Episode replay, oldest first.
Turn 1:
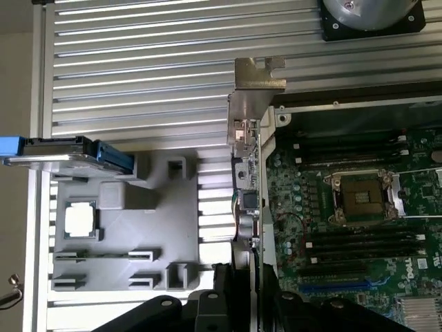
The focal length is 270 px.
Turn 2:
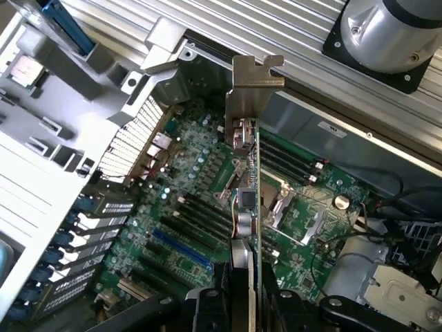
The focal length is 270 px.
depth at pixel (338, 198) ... 38.2 cm
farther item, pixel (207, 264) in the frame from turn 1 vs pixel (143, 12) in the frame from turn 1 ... pixel (143, 12) in the frame from turn 1
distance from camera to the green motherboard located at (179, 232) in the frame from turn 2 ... 38.1 cm
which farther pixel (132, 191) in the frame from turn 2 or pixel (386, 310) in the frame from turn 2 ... pixel (132, 191) in the frame from turn 2
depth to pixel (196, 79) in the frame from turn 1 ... 44.4 cm
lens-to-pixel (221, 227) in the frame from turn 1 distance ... 40.9 cm
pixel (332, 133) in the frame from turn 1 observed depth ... 38.7 cm
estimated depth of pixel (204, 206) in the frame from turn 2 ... 39.0 cm
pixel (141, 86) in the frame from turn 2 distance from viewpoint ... 27.7 cm
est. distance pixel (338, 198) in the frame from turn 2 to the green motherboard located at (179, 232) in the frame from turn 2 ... 22.9 cm
